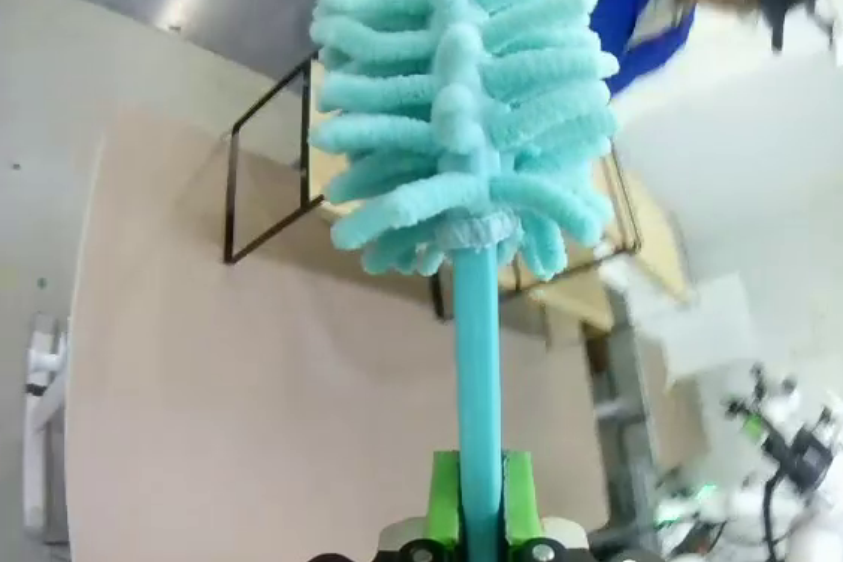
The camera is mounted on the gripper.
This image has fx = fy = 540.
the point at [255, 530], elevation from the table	0.000 m.
